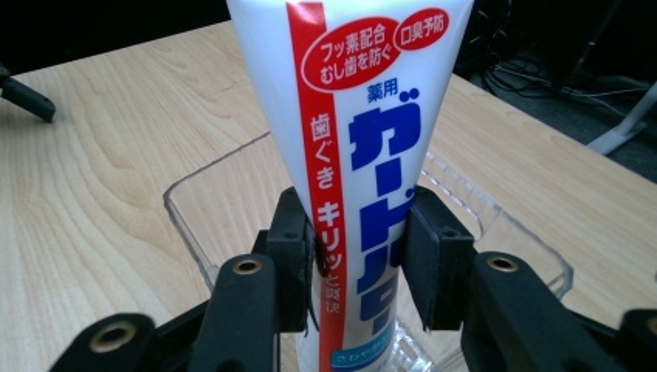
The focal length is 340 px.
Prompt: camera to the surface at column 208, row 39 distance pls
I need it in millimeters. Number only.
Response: 436

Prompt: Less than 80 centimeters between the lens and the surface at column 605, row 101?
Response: No.

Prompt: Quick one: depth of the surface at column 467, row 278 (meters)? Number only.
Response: 0.074

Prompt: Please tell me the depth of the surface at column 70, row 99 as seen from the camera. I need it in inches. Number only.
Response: 13.7

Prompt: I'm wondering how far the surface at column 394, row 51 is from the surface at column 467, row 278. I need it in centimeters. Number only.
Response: 5.0

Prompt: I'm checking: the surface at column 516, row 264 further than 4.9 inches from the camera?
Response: No.

